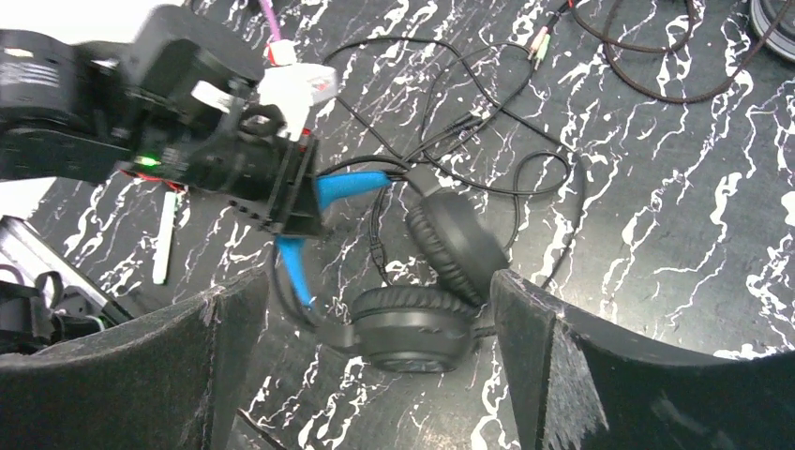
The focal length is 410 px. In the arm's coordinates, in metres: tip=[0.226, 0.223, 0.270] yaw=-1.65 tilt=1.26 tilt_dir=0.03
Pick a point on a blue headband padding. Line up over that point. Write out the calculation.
Blue headband padding: pixel (346, 185)
Going straight down, the gripper lands at: (457, 331)
Offset right in the picture ≈ -0.102 m
Offset up in the picture ≈ 0.146 m
Picture right, in the arm's axes = (cos(yaw), sin(yaw)) = (cos(-1.65), sin(-1.65)) = (-0.079, -0.997)
Picture up, in the arm's axes = (-sin(yaw), cos(yaw)) = (0.997, -0.079)
Move = offset right × picture right + offset up × picture up = -0.102 × (-0.079, -0.997) + 0.146 × (0.997, -0.079) = (0.154, 0.090) m
Goal = tip + move = (0.226, 0.223) + (0.154, 0.090) = (0.380, 0.313) m
Distance to move = √(0.154² + 0.090²) = 0.178 m
Lined up already (within 0.02 m)? 0.178 ≥ 0.02, so no
